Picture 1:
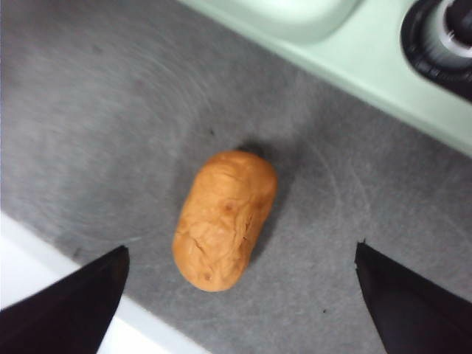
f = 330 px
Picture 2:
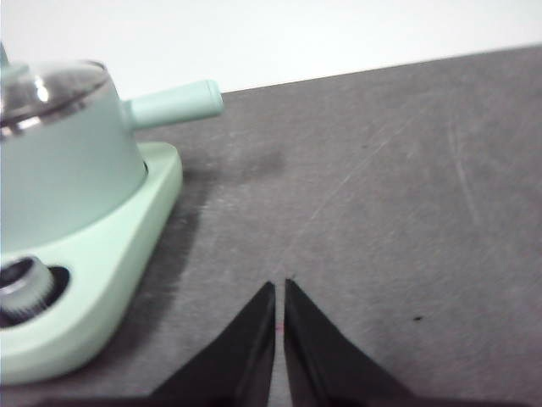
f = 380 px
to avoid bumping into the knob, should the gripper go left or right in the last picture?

Right.

